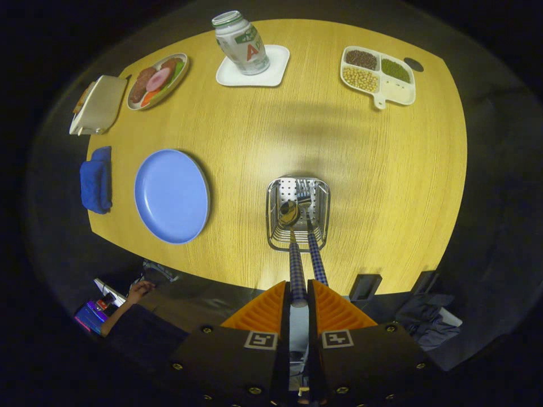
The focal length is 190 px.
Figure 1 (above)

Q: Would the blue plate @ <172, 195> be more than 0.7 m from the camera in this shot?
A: No.
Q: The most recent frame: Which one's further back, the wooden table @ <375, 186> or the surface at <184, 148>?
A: The surface at <184, 148> is further away.
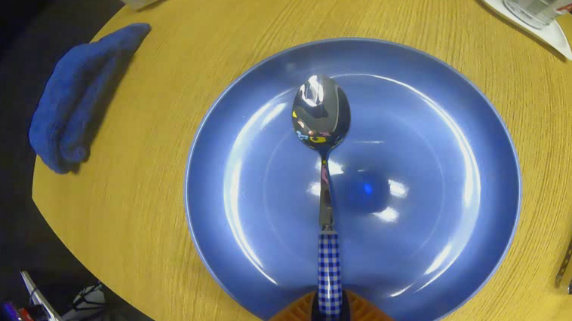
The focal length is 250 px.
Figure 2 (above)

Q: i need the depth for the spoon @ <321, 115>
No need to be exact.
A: Close to 0.15 m.
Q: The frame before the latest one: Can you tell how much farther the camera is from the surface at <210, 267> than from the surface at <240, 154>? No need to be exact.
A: Close to 0.06 m.
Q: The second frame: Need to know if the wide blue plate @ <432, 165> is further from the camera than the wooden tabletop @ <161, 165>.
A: No.
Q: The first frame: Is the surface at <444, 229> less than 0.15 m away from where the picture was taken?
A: No.
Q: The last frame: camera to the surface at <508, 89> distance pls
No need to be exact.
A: Roughly 0.13 m from the viewpoint.
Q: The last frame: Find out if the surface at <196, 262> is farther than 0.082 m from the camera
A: Yes.
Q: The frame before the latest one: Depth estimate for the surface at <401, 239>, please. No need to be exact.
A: 0.27 m, roughly.
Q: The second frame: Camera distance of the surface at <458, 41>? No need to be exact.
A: Around 0.15 m.
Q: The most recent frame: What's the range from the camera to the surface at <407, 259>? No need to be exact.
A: 0.12 m, roughly.
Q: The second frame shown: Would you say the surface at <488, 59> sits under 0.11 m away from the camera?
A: No.
